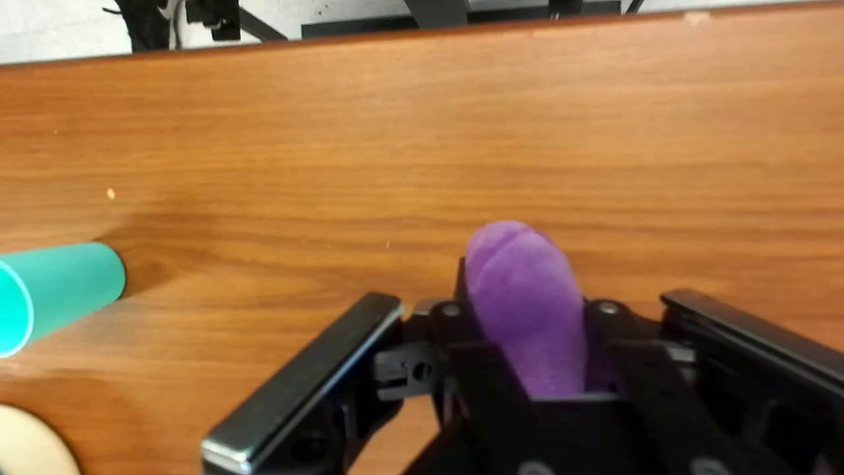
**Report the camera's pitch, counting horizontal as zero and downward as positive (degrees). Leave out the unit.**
77

